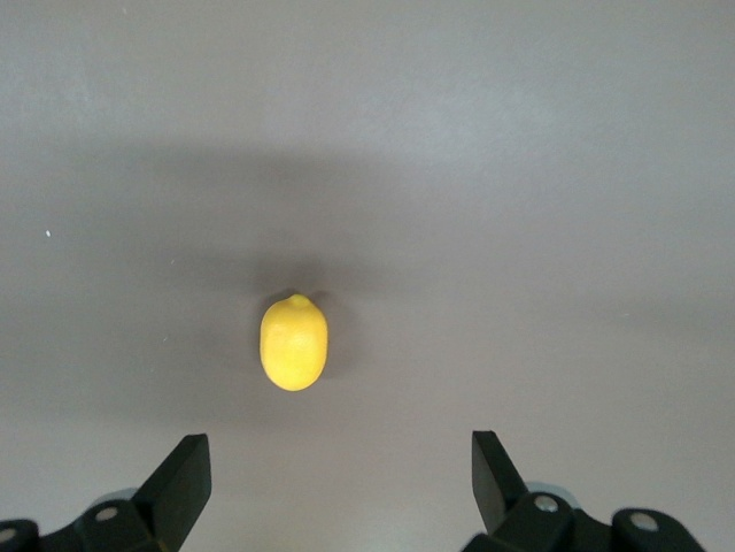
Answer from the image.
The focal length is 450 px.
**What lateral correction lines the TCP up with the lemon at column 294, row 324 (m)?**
left 0.054

